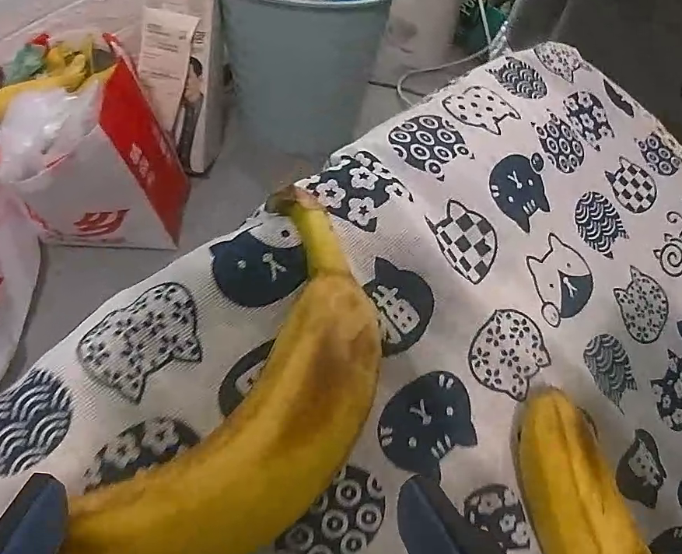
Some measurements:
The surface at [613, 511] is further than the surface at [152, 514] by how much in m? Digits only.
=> 0.031
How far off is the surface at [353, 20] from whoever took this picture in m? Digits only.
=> 0.510
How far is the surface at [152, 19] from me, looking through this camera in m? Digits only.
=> 0.519
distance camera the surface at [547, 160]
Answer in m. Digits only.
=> 0.230
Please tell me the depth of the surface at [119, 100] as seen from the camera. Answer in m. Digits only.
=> 0.410
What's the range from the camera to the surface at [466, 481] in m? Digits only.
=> 0.159
